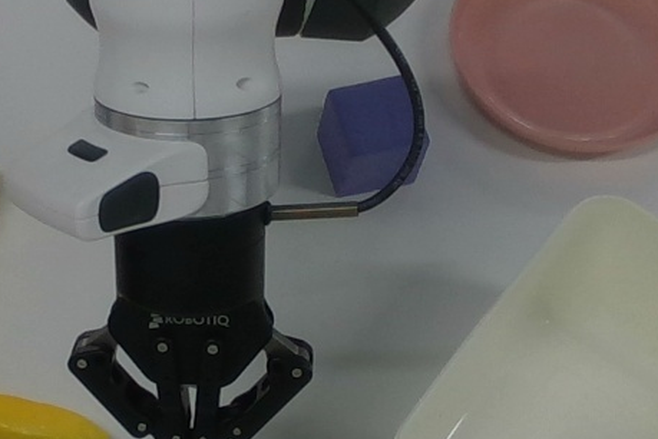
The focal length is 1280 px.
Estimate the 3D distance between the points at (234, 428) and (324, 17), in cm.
21.4
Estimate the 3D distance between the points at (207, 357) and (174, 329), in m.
0.022
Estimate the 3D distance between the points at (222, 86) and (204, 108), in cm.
1.2
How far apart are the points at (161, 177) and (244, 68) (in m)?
0.060
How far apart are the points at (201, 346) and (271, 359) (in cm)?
3.7
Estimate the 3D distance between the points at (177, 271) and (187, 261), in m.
0.007
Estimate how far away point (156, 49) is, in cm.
55.1
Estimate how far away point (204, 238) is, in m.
0.593
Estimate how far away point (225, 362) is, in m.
0.650
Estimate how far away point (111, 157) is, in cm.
56.1
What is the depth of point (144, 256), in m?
0.605
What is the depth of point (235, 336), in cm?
64.3
